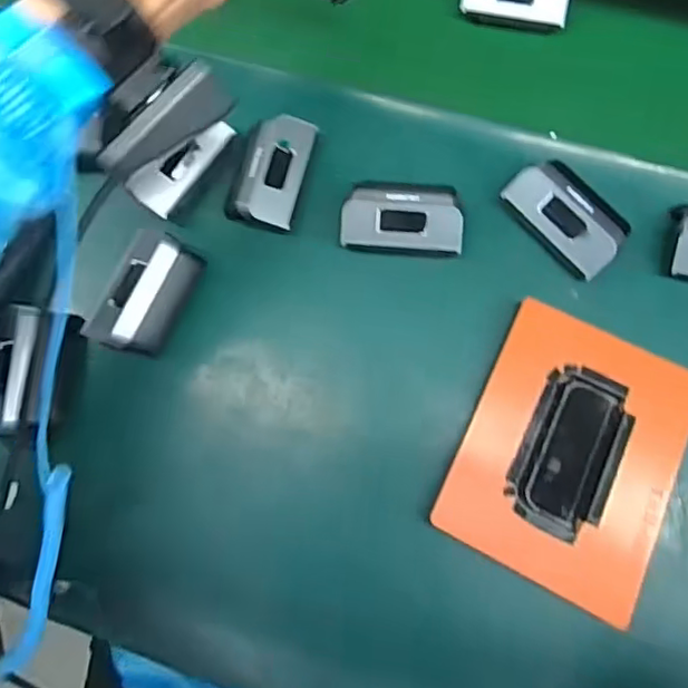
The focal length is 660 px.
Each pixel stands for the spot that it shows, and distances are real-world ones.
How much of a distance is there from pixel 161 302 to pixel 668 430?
304mm

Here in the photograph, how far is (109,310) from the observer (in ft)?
1.351

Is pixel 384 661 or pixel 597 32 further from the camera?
pixel 597 32

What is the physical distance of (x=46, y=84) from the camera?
0.262 metres

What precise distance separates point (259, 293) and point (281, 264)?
2.4cm

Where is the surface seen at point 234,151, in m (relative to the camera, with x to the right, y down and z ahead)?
(-0.077, -0.138, 0.447)

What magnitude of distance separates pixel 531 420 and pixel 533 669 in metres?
0.121

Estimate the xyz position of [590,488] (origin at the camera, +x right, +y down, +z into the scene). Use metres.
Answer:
(0.136, 0.074, 0.378)

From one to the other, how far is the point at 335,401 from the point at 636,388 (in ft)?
0.574

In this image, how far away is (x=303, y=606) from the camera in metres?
0.396

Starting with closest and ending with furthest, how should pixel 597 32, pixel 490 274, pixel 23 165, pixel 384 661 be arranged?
pixel 23 165 → pixel 384 661 → pixel 490 274 → pixel 597 32

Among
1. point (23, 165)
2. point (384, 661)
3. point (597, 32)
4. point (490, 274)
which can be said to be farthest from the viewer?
point (597, 32)

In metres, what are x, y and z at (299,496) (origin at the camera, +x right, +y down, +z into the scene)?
(-0.024, 0.080, 0.406)

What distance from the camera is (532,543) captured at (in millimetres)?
374

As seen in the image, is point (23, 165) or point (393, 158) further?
point (393, 158)

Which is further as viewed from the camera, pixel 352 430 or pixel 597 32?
pixel 597 32

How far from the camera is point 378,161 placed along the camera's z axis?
448mm

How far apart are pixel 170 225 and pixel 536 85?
1.082 feet

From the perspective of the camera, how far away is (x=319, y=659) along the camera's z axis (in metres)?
0.390

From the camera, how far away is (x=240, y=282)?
1.422 ft

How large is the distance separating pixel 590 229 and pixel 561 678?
239mm

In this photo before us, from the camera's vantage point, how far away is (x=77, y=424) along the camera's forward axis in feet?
1.395

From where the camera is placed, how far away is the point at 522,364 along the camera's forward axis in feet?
1.259
